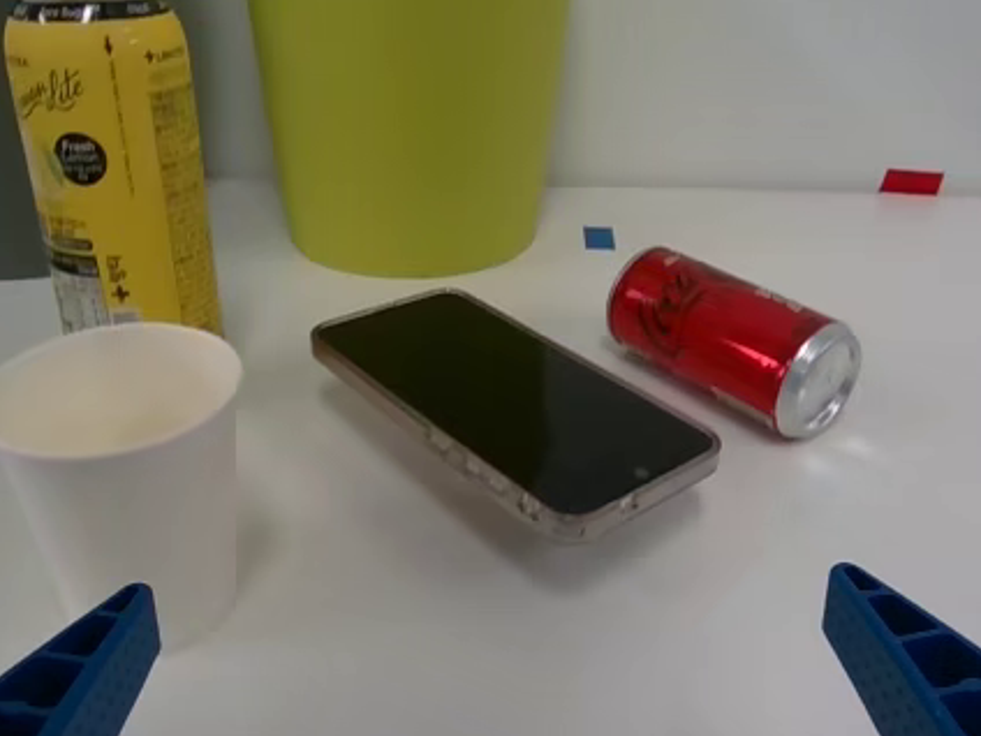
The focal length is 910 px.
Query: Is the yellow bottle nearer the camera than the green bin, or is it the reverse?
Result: the yellow bottle
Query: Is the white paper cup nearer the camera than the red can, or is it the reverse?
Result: the white paper cup
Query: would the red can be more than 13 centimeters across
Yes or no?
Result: no
